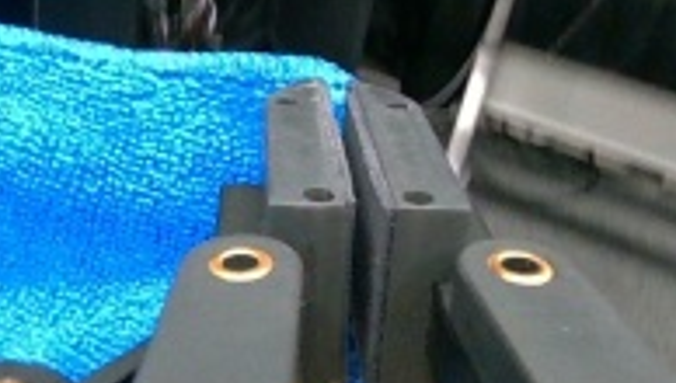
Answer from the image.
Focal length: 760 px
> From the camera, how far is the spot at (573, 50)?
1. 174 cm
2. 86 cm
1
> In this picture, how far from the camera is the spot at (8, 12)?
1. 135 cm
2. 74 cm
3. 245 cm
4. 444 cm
1
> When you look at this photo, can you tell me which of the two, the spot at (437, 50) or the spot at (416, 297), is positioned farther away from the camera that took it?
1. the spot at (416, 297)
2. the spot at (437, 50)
2
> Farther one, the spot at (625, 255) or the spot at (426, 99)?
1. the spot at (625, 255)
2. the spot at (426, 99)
2
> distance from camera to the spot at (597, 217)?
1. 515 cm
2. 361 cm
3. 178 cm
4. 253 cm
3
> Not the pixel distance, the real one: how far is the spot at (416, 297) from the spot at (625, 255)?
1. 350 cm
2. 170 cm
2
